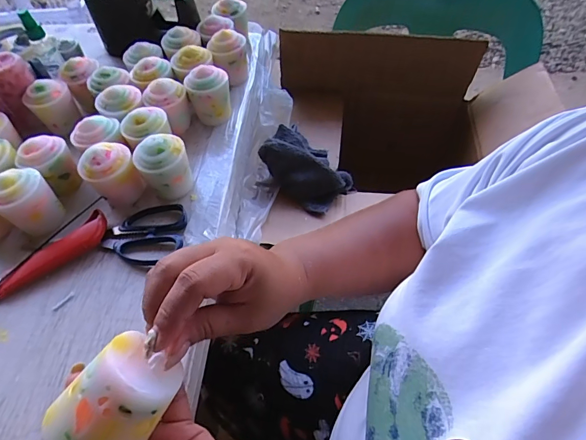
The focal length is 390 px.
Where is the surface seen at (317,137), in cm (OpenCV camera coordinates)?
(4.2, -14.1, 65.5)

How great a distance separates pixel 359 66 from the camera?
682mm

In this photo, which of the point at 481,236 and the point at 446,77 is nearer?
the point at 481,236

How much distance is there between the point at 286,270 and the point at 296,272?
0.058 feet

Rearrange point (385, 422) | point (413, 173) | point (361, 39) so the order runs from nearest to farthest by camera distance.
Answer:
point (385, 422)
point (361, 39)
point (413, 173)

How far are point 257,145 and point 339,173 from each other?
14.4 cm

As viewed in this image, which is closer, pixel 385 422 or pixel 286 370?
pixel 385 422

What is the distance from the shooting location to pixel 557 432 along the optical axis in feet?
0.580

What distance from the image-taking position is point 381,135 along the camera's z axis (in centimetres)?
81.5

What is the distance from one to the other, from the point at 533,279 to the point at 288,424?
0.358m

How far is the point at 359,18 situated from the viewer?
0.780 metres

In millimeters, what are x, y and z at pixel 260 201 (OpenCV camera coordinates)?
(-49, -27, 571)

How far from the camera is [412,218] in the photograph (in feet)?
1.212

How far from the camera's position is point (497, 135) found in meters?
0.649

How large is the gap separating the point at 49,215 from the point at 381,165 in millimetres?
651

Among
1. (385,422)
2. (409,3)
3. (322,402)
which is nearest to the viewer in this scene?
(385,422)

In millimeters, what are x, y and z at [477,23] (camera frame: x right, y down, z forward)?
(353, -378, 734)

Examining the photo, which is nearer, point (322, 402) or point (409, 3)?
point (322, 402)

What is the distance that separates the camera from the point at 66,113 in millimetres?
536

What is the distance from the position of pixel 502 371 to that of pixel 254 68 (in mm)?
557

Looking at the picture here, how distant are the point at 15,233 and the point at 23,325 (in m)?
0.124

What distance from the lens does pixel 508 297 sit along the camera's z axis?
8.83 inches

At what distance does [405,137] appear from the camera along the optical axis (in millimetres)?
812
